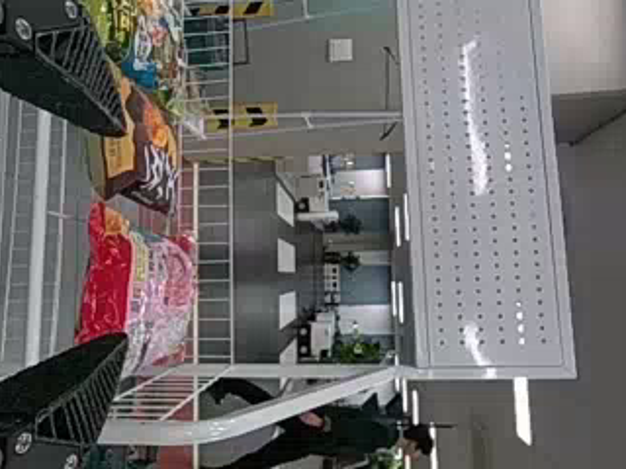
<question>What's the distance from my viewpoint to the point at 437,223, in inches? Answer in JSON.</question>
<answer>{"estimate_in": 23.9}</answer>
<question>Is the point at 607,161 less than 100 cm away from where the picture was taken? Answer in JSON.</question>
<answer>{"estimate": false}</answer>
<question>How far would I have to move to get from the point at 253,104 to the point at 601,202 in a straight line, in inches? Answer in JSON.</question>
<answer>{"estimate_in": 83.9}</answer>
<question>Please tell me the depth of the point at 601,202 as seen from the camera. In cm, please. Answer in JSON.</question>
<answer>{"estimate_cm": 259.6}</answer>
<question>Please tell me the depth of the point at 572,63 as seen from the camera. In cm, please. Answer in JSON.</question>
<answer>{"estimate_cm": 219.5}</answer>
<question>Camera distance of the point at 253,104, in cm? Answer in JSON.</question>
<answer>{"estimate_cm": 233.0}</answer>
